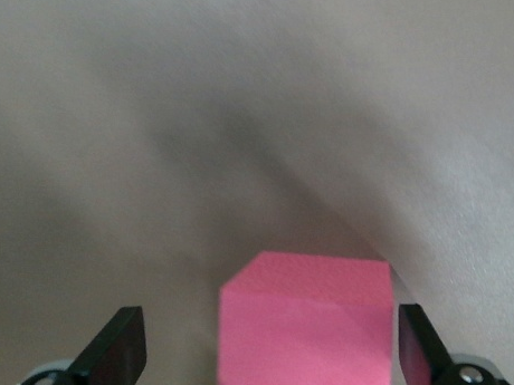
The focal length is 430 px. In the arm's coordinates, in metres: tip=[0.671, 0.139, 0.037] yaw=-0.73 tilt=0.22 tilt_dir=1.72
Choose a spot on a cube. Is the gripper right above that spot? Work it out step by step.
Cube: pixel (304, 343)
Spot straight below the gripper: (272, 311)
Gap right in the image: about 0.015 m
Gap up in the image: about -0.004 m
Image right, in the arm's axes = (cos(yaw), sin(yaw)) = (cos(-0.73), sin(-0.73)) = (0.745, -0.667)
Image up, in the arm's axes = (-sin(yaw), cos(yaw)) = (0.667, 0.745)
Move = gap right * image right + gap up * image up = 0.015 * (0.745, -0.667) + (-0.004) * (0.667, 0.745) = (0.009, -0.013) m
Target = tip + move = (0.671, 0.139) + (0.009, -0.013) = (0.680, 0.126) m
Length of the move = sqrt(0.009^2 + (-0.013)^2) = 0.016 m
Lined up (within 0.02 m)? 0.016 < 0.02, so yes
